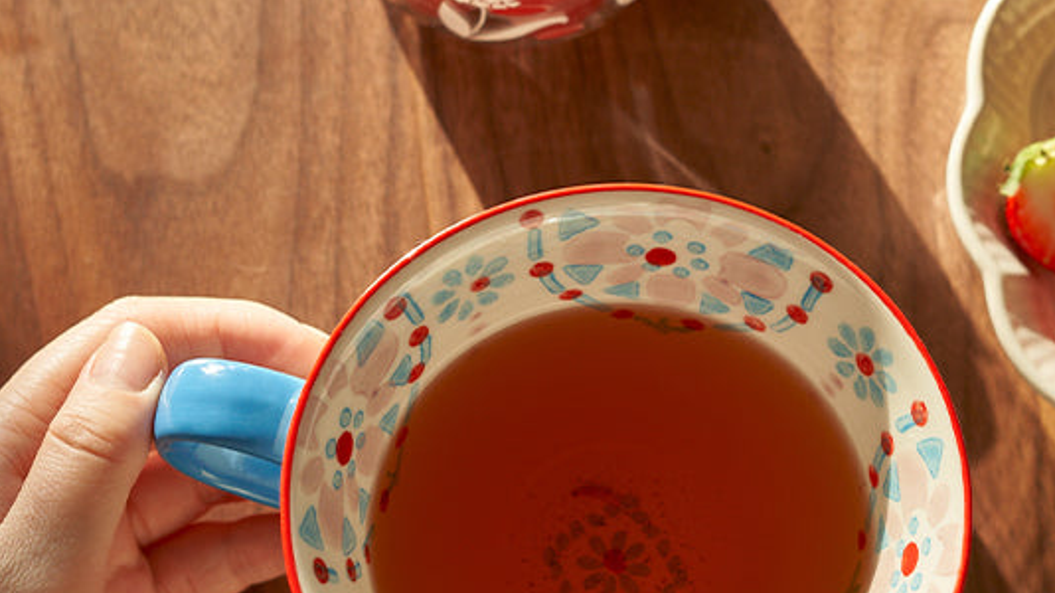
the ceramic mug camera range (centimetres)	41.7
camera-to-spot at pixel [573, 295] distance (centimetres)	42.4
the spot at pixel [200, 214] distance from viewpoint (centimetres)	46.2
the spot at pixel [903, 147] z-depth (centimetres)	47.4
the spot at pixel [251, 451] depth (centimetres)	38.0
